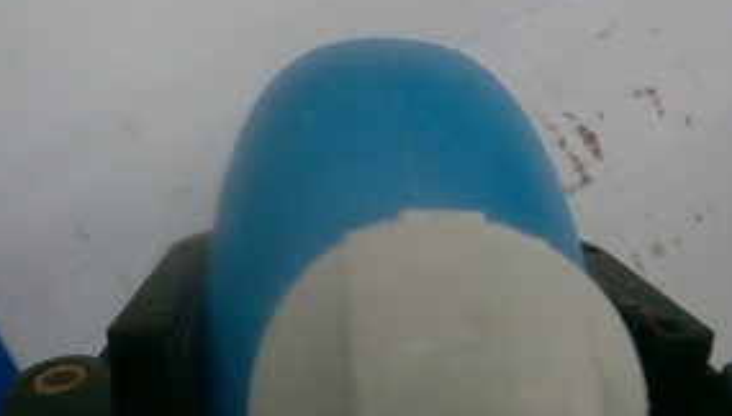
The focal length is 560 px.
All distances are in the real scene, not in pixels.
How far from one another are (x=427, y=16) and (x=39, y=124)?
0.563 ft

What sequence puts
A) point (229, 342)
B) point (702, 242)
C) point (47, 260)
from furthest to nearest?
1. point (702, 242)
2. point (47, 260)
3. point (229, 342)

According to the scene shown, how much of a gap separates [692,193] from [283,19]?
0.620ft

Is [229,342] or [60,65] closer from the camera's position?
[229,342]

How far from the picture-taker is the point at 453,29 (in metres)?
0.25

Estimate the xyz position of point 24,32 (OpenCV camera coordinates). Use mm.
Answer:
(-146, -75, 231)

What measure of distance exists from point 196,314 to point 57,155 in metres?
0.19

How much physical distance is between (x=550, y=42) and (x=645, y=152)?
6.2 centimetres

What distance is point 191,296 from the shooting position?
0.08 meters

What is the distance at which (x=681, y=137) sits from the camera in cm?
24.8

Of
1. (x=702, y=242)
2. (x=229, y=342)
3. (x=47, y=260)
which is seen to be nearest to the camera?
(x=229, y=342)

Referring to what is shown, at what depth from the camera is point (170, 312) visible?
74 mm

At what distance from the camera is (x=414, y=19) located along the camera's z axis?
0.803 feet

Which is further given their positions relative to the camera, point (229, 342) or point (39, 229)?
point (39, 229)

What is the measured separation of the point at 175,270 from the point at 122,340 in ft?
0.07

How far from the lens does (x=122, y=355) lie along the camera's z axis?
0.07 metres

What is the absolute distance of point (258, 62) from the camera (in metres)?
0.24

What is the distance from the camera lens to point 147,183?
0.23 m

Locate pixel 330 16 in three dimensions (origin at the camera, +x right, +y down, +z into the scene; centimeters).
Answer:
(-1.6, -8.2, 24.2)

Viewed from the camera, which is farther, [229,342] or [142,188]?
[142,188]

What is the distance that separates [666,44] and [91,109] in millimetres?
248

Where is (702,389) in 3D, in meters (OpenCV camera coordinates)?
(0.044, 0.024, 0.075)

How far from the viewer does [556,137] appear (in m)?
0.24
